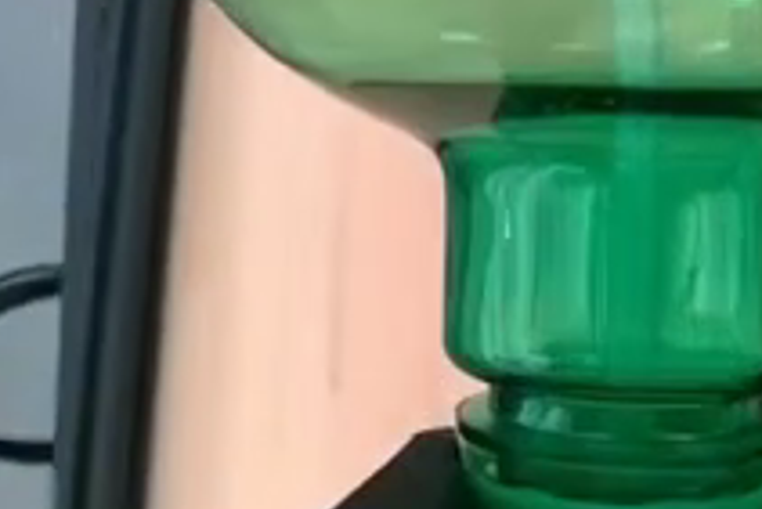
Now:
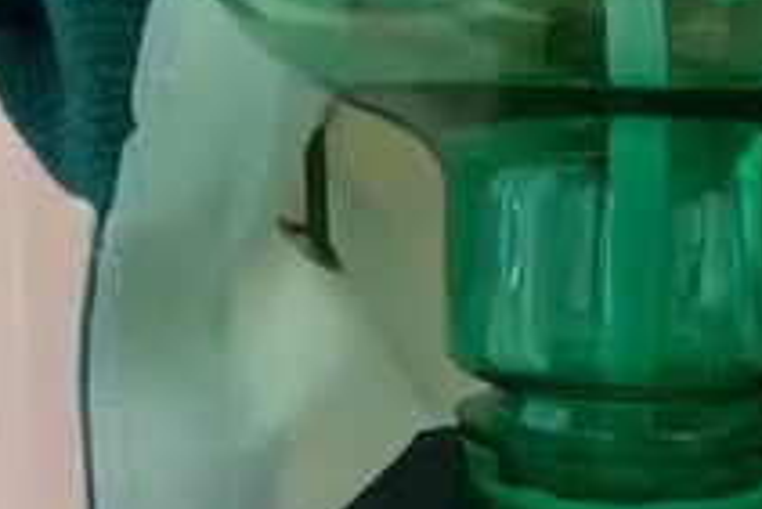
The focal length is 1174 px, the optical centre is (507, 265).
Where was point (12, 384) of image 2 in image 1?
hidden
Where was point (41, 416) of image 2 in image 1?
hidden
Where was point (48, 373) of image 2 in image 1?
hidden
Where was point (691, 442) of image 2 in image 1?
moved
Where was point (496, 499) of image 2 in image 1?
on the gripper
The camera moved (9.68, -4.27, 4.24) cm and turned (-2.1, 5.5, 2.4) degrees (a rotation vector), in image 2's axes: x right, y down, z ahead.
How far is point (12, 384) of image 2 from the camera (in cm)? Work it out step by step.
In image 1: hidden, so can't triangulate
Estimated depth: about 28.4 cm
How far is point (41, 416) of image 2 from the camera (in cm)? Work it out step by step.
In image 1: hidden, so can't triangulate
Estimated depth: about 28.0 cm
